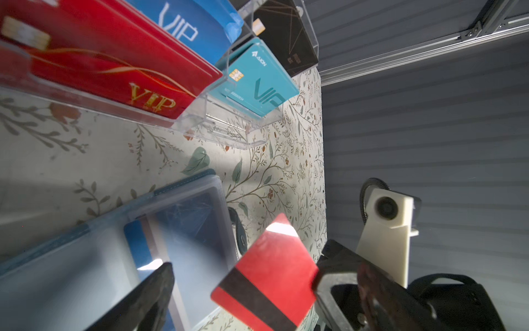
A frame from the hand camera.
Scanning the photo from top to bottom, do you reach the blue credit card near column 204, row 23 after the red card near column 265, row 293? no
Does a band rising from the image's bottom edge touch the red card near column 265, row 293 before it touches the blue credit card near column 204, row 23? yes
